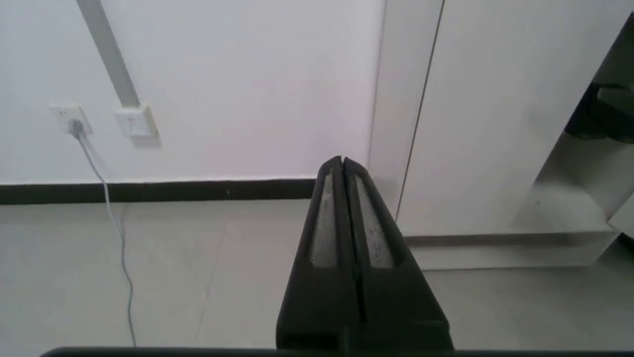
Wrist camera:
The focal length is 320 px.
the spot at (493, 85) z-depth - 17 inches
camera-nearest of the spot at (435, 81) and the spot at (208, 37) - The spot at (435, 81)
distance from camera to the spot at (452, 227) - 24 inches
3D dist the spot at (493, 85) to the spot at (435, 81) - 3 inches
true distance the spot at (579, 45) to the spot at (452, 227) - 14 inches
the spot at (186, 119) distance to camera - 28 inches
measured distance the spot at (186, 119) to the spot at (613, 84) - 34 inches
